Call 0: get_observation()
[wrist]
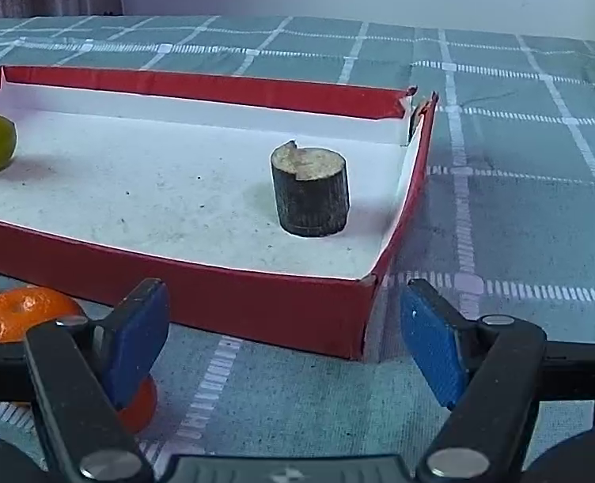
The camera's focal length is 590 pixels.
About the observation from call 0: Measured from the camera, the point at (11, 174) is 327 mm away.
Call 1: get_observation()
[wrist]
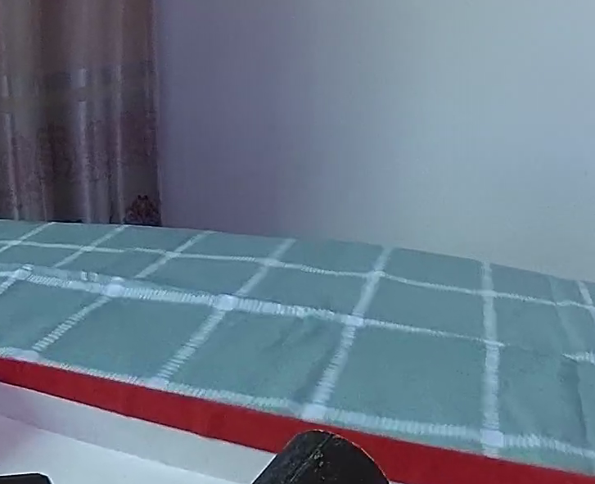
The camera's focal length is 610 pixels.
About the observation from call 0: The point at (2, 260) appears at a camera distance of 236 mm.
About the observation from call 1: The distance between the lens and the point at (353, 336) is 388 mm.
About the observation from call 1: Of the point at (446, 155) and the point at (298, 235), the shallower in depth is the point at (446, 155).
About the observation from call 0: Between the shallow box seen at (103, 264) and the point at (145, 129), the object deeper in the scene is the point at (145, 129).
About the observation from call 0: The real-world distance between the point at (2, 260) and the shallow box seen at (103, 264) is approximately 58 mm.
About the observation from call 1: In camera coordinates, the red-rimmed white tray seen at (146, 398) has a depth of 256 mm.
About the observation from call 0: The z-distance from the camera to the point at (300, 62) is 523 mm.
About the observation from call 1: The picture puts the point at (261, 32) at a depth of 1163 mm.
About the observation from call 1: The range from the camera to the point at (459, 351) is 376 mm.
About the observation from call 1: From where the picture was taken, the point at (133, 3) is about 1249 mm away.
